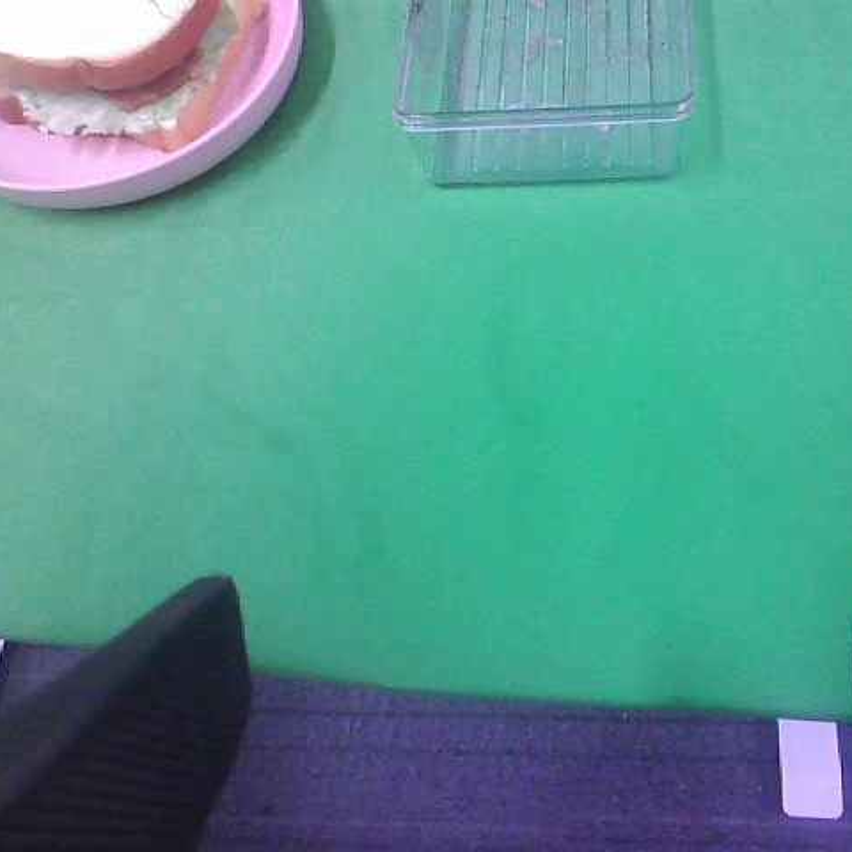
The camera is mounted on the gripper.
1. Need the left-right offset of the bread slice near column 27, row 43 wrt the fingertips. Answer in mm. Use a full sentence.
The side offset from the fingertips to the bread slice near column 27, row 43 works out to 232 mm left.
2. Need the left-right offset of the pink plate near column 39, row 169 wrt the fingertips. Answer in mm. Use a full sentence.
The side offset from the fingertips to the pink plate works out to 241 mm left.
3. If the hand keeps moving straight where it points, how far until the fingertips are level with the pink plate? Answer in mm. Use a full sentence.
The forward distance from the fingertips along the approach axis to the pink plate is 365 mm.
